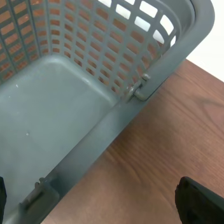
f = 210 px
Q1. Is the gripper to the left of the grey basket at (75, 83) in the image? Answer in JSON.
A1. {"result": false}

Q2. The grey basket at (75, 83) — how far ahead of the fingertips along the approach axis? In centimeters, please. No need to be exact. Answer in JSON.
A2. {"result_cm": 37}

